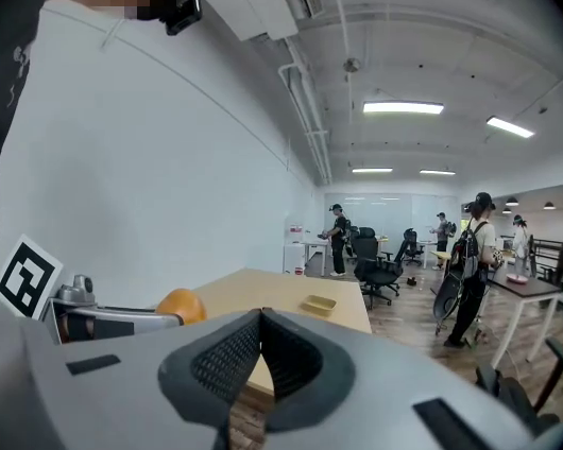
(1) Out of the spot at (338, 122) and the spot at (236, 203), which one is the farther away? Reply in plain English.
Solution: The spot at (338, 122) is deeper.
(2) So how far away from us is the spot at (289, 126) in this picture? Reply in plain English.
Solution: Somewhere near 263 cm.
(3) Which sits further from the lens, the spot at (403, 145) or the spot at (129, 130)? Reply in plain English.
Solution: The spot at (403, 145) is the more distant one.
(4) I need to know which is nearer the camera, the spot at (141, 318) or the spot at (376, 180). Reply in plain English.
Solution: I'd say the spot at (141, 318).
